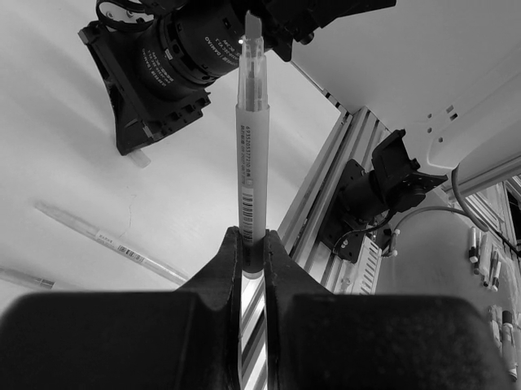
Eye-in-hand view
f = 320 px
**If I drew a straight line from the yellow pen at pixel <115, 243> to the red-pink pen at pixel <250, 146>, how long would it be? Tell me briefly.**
About 227 mm, straight-line.

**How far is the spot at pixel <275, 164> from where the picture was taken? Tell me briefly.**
461 mm.

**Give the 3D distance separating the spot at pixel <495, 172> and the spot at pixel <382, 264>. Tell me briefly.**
I get 395 mm.

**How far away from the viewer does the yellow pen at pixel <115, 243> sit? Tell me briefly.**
I'd say 283 mm.

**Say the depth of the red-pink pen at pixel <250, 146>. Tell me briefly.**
I'd estimate 105 mm.

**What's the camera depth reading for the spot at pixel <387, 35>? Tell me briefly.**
The depth is 613 mm.

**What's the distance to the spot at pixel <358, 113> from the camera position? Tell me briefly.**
Estimated at 722 mm.

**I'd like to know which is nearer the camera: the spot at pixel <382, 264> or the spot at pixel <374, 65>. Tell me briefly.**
That would be the spot at pixel <382, 264>.

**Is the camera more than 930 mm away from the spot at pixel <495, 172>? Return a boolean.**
False

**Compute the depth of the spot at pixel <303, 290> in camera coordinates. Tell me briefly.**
Estimated at 80 mm.

